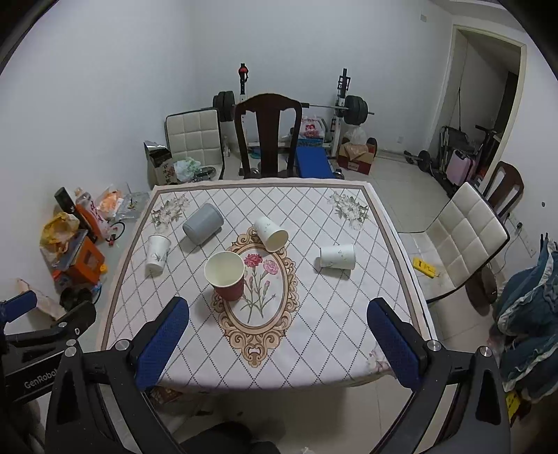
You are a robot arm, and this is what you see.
From this photo, how wide is the white paper cup?
1: 140mm
2: 58mm
3: 90mm
4: 219mm
2
longest dimension the white paper cup
1: 154mm
2: 90mm
3: 458mm
4: 266mm
2
What is the depth value of the white paper cup?
1: 967mm
2: 522mm
3: 1793mm
2
